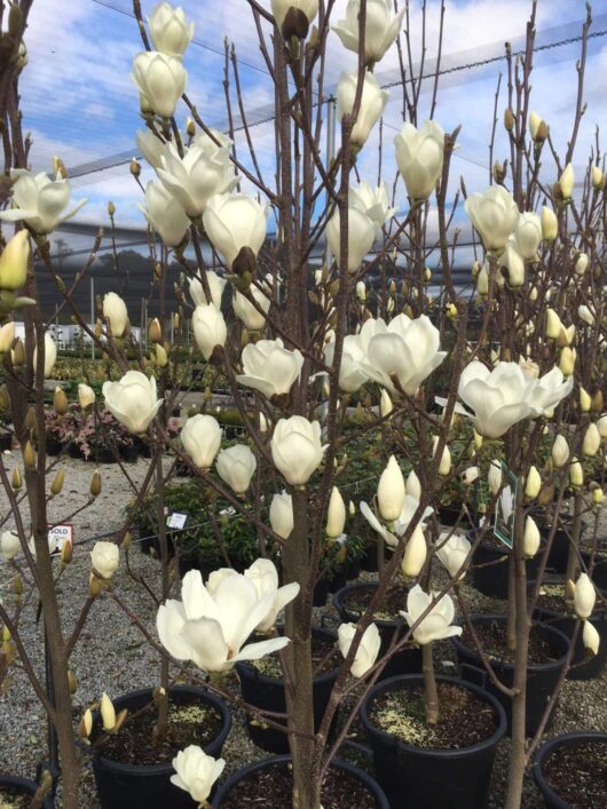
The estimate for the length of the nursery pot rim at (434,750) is 0.36 meters.
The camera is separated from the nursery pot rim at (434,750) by 2.56 meters.
